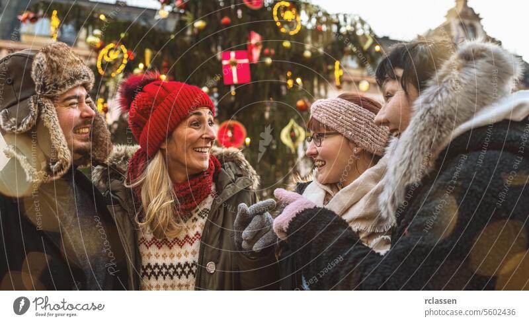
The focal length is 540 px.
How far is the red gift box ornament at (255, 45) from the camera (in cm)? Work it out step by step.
Edge pixels: (256, 32), (253, 63)
Physical span ≈ 10.5 cm
Span in the image = √((256 - 253)² + (63 - 32)²) = 31 px
Distance = focal length × physical span / span in the image = 540 × 10.5 / 31 = 182.9 cm
